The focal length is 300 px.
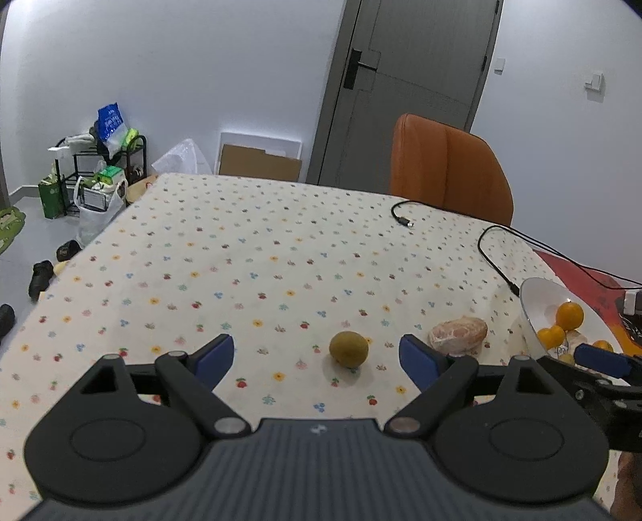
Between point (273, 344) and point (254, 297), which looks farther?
point (254, 297)

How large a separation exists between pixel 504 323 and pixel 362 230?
8.50 inches

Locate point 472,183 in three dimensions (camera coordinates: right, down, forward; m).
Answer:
(0.415, -0.227, 0.702)

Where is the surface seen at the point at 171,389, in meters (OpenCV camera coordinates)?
(-0.042, 0.035, 0.073)

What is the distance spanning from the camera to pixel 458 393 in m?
0.073

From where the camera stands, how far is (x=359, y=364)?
0.687 feet

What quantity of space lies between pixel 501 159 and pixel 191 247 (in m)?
1.537

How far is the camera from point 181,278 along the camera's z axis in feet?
0.826

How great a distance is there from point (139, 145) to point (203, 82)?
20.43 inches

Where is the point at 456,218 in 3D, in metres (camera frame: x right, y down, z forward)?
(0.266, -0.096, 0.526)

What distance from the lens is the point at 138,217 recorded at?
0.315 m

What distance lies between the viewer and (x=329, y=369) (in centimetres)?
20.9

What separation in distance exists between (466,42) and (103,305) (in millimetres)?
1962

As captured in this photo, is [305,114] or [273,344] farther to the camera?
[305,114]

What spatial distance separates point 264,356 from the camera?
207 mm

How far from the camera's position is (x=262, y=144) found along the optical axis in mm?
1539

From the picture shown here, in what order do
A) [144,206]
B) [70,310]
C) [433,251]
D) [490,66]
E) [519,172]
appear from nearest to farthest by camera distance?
1. [70,310]
2. [144,206]
3. [433,251]
4. [519,172]
5. [490,66]

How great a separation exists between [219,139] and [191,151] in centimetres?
20.0

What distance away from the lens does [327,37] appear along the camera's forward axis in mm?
1221

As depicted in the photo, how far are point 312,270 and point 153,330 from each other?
16.3 cm

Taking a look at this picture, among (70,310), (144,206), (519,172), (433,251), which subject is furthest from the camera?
(519,172)

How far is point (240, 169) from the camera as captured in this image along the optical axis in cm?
156.5

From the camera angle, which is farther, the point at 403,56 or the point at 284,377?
the point at 403,56
